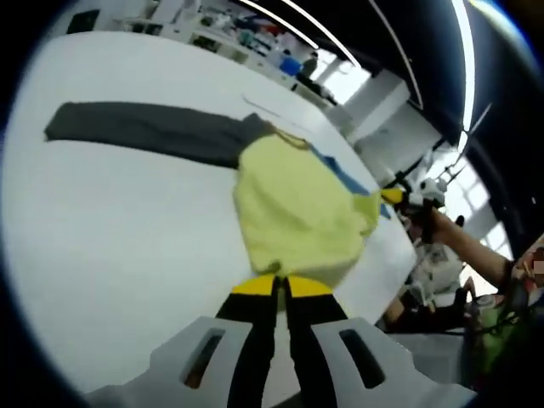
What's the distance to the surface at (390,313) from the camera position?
760 mm
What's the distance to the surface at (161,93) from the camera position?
233 mm
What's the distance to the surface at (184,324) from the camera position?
97 mm
